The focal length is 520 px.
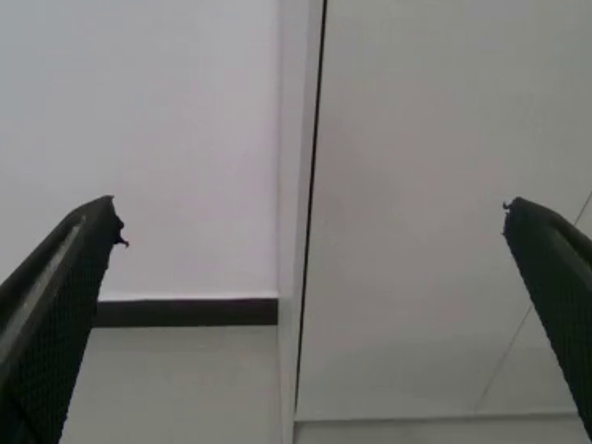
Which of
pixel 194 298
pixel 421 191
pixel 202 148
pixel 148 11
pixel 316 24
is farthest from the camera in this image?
pixel 194 298

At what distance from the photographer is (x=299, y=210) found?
42.5 cm

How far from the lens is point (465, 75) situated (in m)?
0.362

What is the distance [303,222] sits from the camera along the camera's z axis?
43.4cm

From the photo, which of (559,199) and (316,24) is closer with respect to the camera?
(316,24)

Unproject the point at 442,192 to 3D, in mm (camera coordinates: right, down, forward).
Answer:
(117, -24, 429)

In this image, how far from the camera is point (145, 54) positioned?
0.602 metres

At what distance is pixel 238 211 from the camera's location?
752mm

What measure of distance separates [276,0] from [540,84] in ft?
1.031

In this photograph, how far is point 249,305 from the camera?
870 mm

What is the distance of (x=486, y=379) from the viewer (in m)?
0.627

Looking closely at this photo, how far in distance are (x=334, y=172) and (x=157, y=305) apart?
547 mm

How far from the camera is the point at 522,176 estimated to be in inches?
16.73

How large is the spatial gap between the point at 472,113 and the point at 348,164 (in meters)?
0.095

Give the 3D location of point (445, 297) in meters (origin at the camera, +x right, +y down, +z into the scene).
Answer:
(0.145, 0.074, 0.516)

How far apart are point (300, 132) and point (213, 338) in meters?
0.583

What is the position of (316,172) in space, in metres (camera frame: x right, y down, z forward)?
(0.014, -0.038, 0.401)

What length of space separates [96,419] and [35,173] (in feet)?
1.245

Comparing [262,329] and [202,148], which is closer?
[202,148]

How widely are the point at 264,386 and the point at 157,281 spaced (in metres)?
0.240

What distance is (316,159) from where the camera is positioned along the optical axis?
15.53 inches

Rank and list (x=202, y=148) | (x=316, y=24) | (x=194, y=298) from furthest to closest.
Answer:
(x=194, y=298), (x=202, y=148), (x=316, y=24)

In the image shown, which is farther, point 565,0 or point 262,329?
point 262,329
